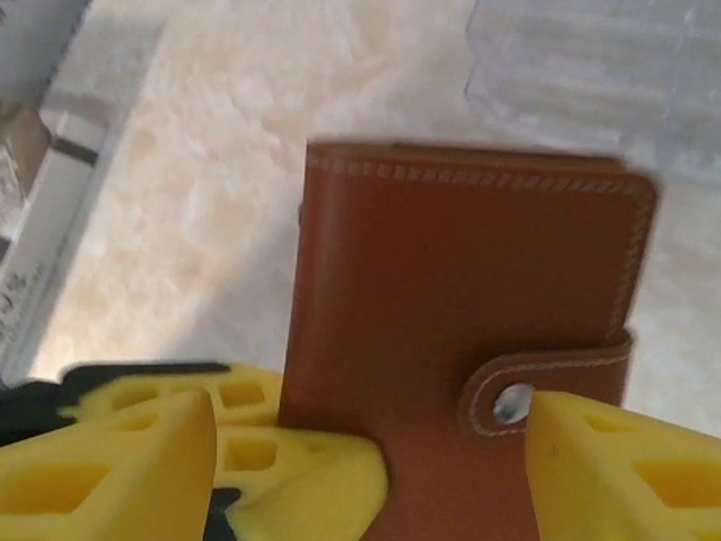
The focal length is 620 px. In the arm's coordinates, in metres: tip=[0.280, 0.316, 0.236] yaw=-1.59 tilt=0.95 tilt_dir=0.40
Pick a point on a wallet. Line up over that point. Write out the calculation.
Wallet: pixel (467, 277)
Going straight down, the gripper lands at: (479, 427)
Offset right in the picture ≈ 0.004 m
Offset up in the picture ≈ 0.029 m
Picture right, in the arm's axes = (cos(yaw), sin(yaw)) = (cos(-1.59), sin(-1.59)) = (-0.019, -1.000)
Picture up, in the arm's axes = (-sin(yaw), cos(yaw)) = (1.000, -0.019)
Move = offset right × picture right + offset up × picture up = 0.004 × (-0.019, -1.000) + 0.029 × (1.000, -0.019) = (0.029, -0.005) m
New position = tip + move = (0.280, 0.316) + (0.029, -0.005) = (0.309, 0.311) m
Distance to move = √(0.029² + (-0.005)²) = 0.029 m
Already lined up (within 0.02 m)? 0.029 ≥ 0.02, so no
